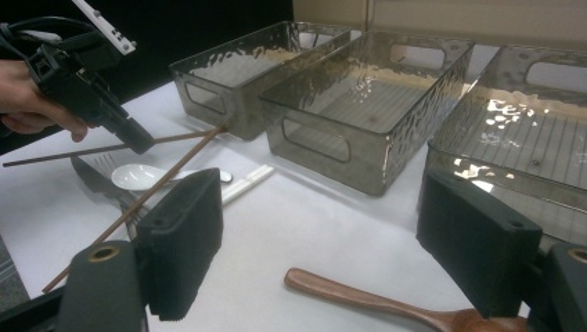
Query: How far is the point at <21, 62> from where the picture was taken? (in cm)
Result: 29.7 cm.
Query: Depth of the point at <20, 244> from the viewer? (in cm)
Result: 30.1 cm.
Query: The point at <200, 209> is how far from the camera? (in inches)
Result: 2.9 in.
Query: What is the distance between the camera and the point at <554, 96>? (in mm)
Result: 370 mm.
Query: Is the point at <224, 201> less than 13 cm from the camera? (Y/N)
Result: N.
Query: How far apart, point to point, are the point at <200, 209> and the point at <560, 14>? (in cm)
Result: 88.0 cm.
